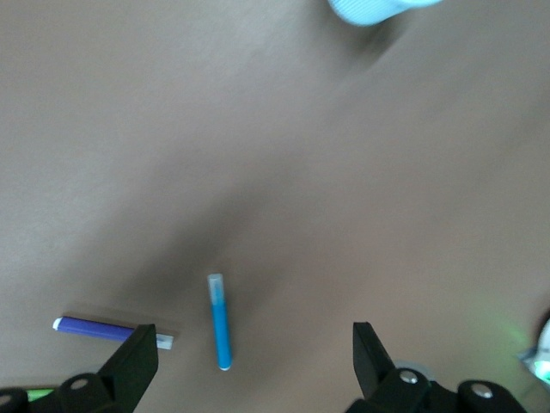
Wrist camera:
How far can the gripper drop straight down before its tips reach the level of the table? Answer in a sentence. The tool tip's height over the table is 8.3 in.
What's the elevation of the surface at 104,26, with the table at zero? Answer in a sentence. The surface at 104,26 is 0.0 in above the table.
